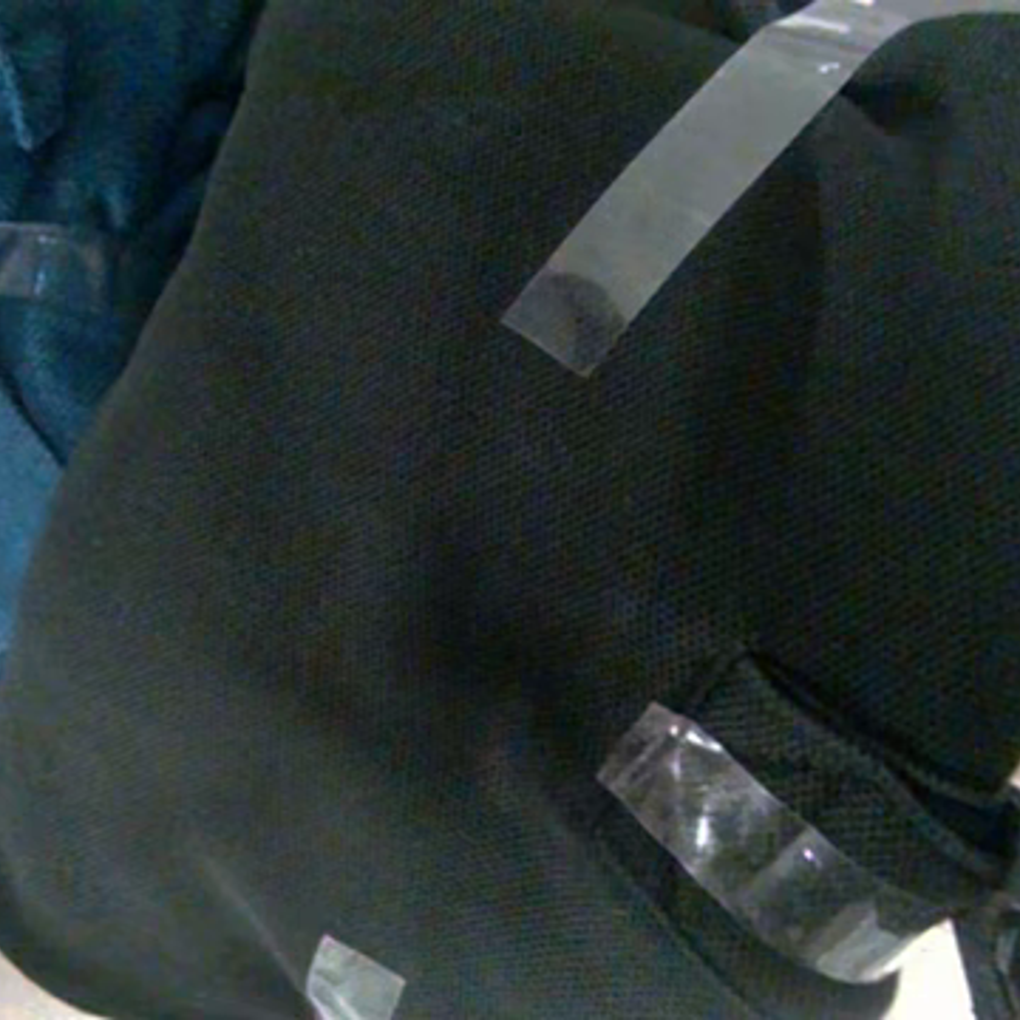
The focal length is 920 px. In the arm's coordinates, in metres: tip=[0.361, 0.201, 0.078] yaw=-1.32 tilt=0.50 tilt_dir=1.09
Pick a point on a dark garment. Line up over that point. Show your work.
Dark garment: at (415, 551)
Where the gripper would land: (443, 818)
Error right in the image ~ -0.006 m
Error up in the image ~ 0.028 m
Image right, in the arm's axes = (cos(yaw), sin(yaw)) = (cos(-1.32), sin(-1.32)) = (0.248, -0.969)
Image up, in the arm's axes = (-sin(yaw), cos(yaw)) = (0.969, 0.248)
Move = error right * image right + error up * image up = -0.006 * (0.248, -0.969) + 0.028 * (0.969, 0.248) = (0.026, 0.013) m
Goal = tip + move = (0.361, 0.201) + (0.026, 0.013) = (0.387, 0.214) m
Length of the move = sqrt(0.026**2 + 0.013**2) = 0.029 m
Lined up before moving (within 0.02 m)? 0.029 >= 0.02, so no
